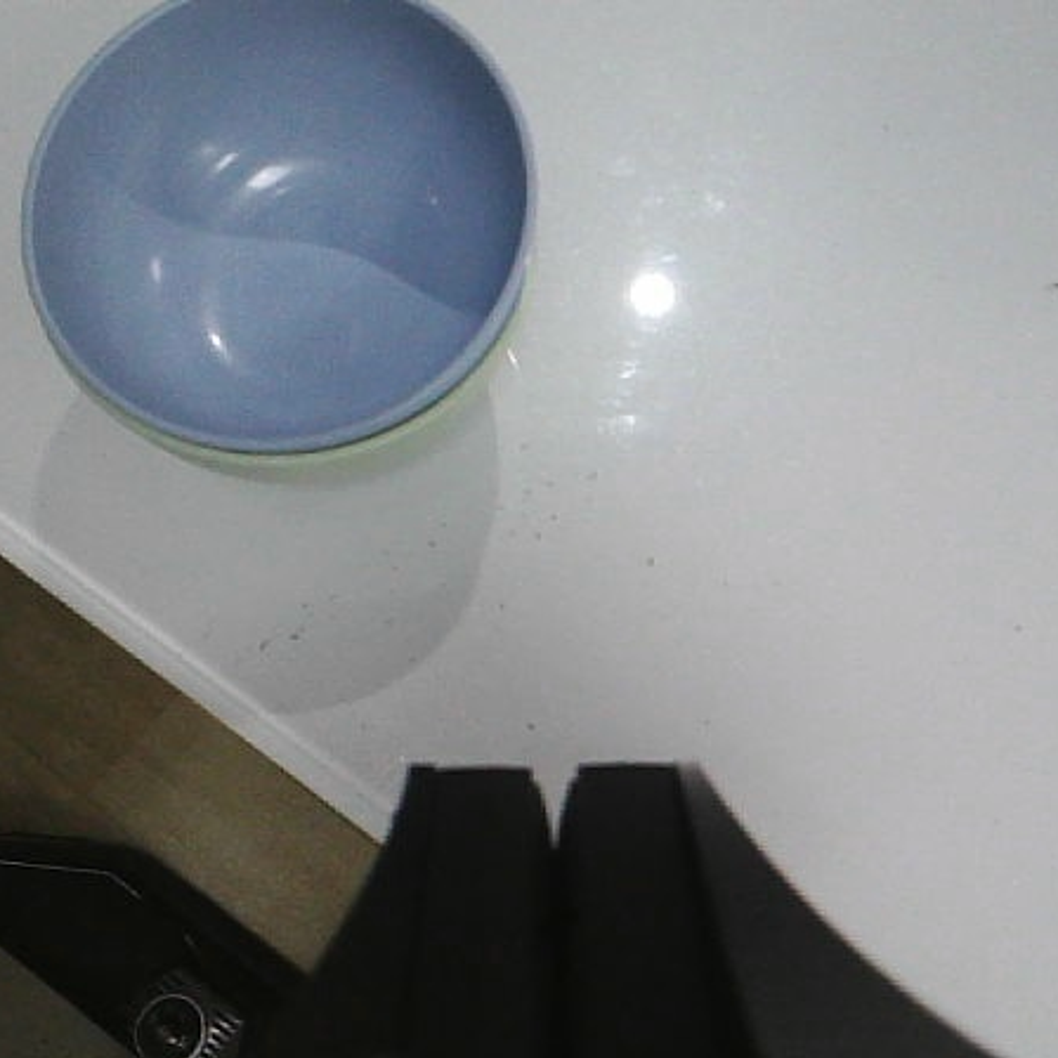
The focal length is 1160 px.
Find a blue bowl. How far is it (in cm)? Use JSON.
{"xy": [275, 211], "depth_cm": 35.6}
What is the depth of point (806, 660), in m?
0.337
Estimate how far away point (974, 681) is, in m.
0.336
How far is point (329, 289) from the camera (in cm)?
35.5
